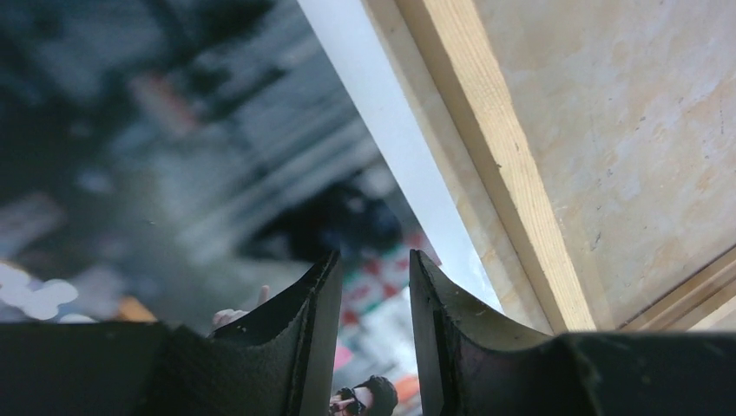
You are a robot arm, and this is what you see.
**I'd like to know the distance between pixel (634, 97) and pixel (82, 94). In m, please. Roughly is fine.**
I'd say 0.21 meters.

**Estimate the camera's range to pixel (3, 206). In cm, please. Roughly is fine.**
It's roughly 11 centimeters from the lens.

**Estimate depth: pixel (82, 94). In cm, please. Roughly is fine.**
It's about 11 centimeters away.

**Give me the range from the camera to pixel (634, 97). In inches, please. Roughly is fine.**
It's about 7 inches away.

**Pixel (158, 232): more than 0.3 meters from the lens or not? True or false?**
False.

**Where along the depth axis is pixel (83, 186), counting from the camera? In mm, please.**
Looks like 115 millimeters.

